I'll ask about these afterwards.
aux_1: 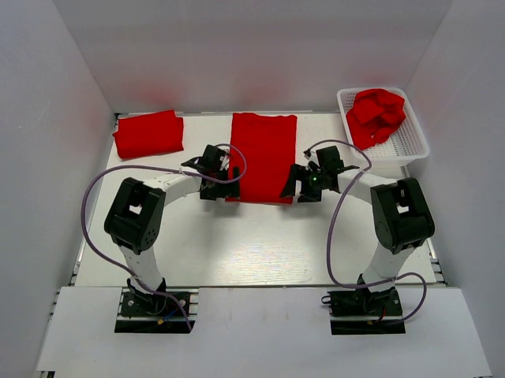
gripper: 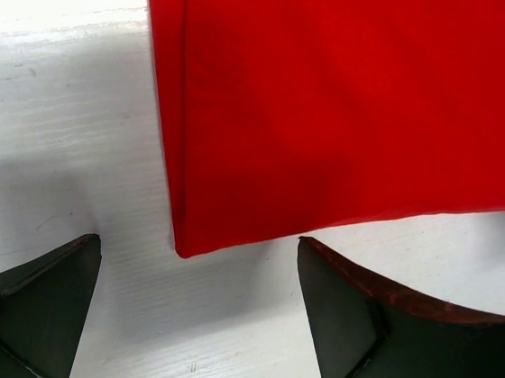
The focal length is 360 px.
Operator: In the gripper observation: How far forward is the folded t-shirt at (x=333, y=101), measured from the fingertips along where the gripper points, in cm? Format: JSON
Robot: {"result_cm": 4.8}
